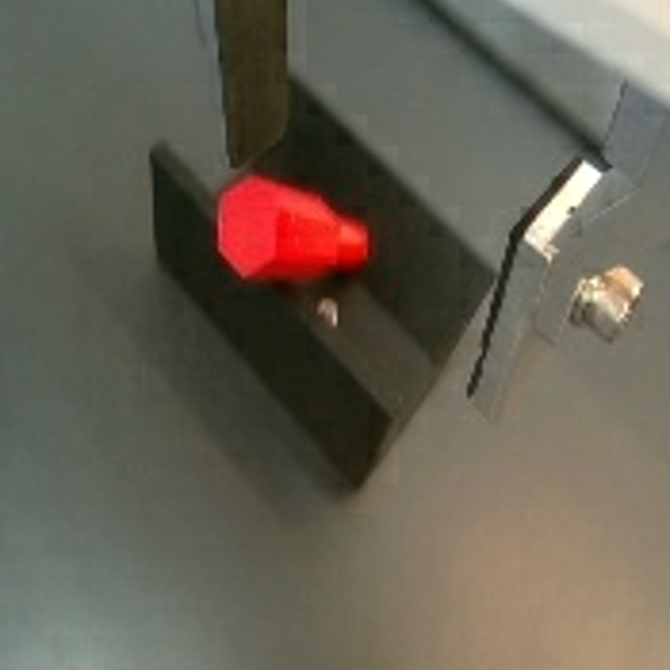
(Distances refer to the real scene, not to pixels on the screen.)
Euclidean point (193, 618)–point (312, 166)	0.159 m
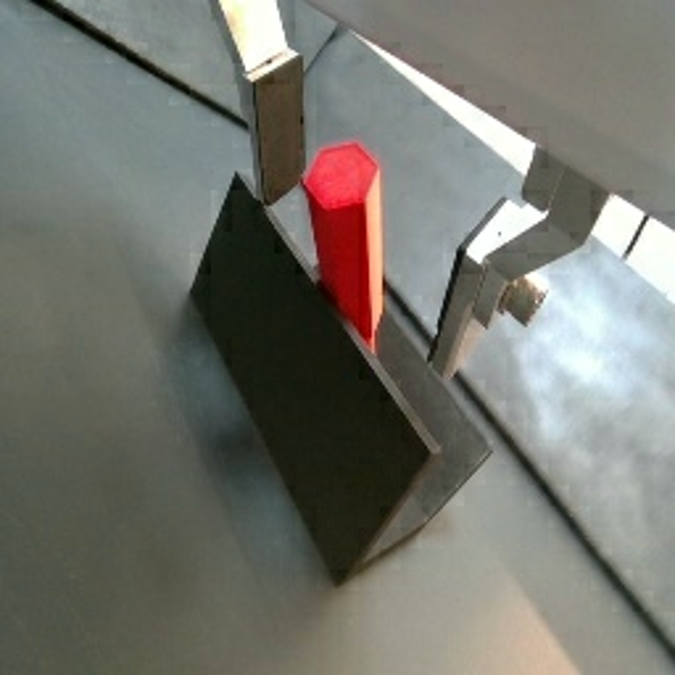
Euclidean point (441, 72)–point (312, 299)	0.080 m
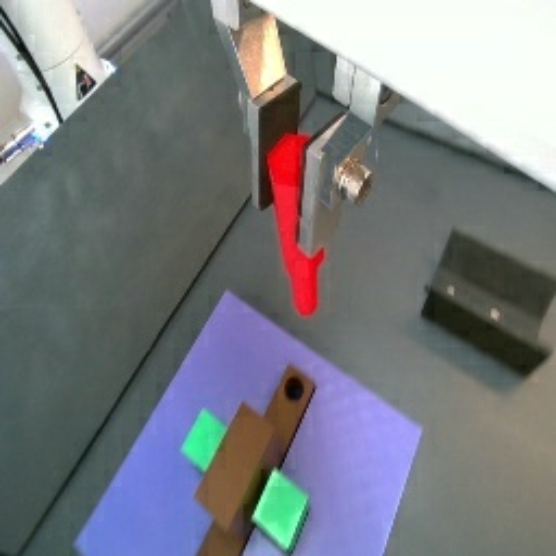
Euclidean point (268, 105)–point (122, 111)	0.356 m
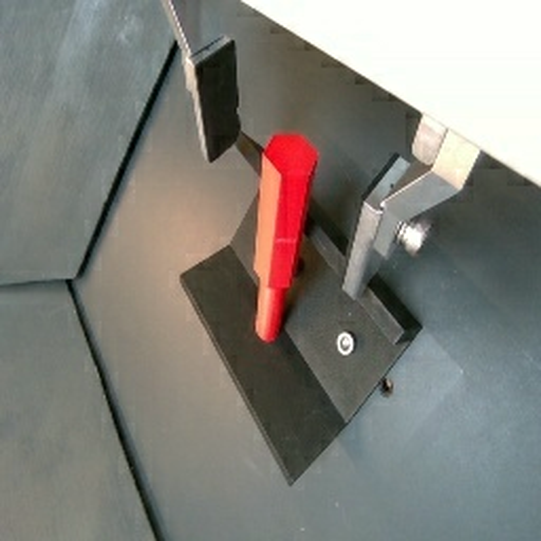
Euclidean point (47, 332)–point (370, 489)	0.328 m
